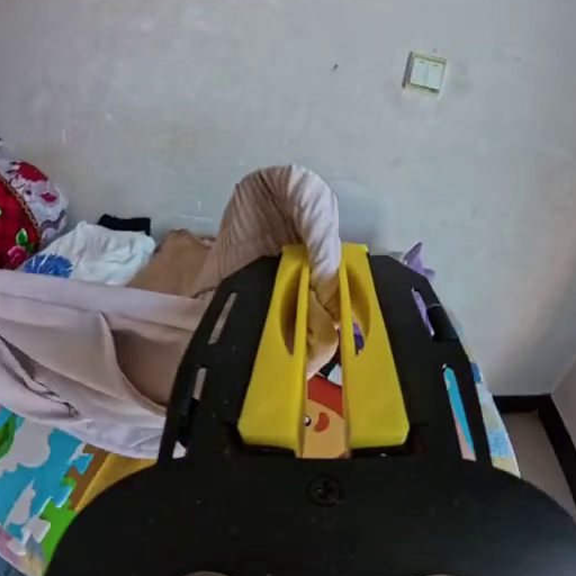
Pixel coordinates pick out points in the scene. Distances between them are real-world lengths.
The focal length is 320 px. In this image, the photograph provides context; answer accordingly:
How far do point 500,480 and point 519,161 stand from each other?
90.0 cm

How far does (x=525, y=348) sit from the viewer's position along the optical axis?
0.970m

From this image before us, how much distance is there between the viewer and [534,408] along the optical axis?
1153mm

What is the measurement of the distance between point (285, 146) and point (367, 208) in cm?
27.0

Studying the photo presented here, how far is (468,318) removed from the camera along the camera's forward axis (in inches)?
36.89

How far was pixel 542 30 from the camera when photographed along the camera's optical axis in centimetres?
44.2

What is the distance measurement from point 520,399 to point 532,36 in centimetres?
139.9

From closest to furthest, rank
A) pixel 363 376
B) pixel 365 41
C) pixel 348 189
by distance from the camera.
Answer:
pixel 363 376 → pixel 365 41 → pixel 348 189

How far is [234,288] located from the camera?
0.096 m

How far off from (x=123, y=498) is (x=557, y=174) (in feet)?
3.375

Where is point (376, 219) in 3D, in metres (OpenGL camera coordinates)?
(0.236, 0.181, -0.809)

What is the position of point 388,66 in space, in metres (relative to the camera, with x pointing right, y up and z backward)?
(0.228, 0.514, -0.597)

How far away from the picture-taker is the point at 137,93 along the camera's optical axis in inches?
29.03

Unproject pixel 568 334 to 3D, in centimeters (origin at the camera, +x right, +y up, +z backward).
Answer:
(106.3, -22.1, -90.9)

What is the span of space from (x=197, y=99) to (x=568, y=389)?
68.01 inches

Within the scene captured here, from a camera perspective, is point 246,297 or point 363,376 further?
point 246,297

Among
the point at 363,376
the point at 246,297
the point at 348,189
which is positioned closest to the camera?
the point at 363,376

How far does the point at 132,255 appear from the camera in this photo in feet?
2.624

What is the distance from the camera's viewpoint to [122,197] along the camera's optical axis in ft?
3.018

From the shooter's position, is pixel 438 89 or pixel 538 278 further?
pixel 538 278

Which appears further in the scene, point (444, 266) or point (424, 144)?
point (444, 266)

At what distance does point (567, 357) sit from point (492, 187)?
87.6cm

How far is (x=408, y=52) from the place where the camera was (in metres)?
0.567
